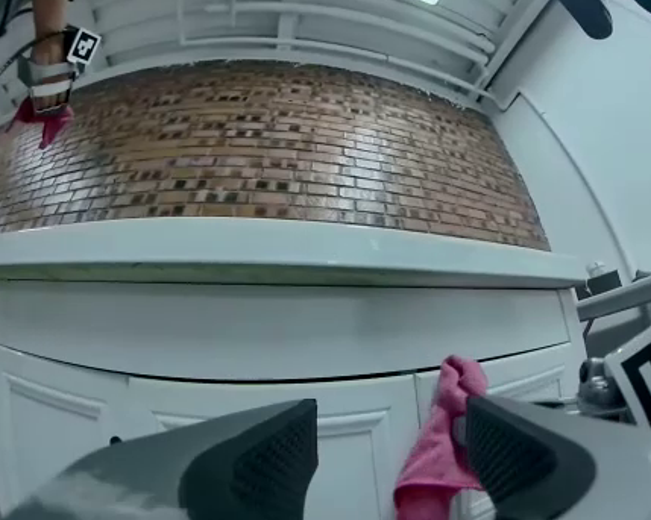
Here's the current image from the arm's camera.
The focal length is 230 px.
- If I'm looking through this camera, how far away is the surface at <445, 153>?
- 1.056 m.
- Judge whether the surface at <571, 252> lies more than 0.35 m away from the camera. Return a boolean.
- True
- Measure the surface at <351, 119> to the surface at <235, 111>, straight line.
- 0.571 m.
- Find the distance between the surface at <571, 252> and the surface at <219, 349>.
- 1.426 m.
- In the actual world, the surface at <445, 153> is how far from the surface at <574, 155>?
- 0.747 m.
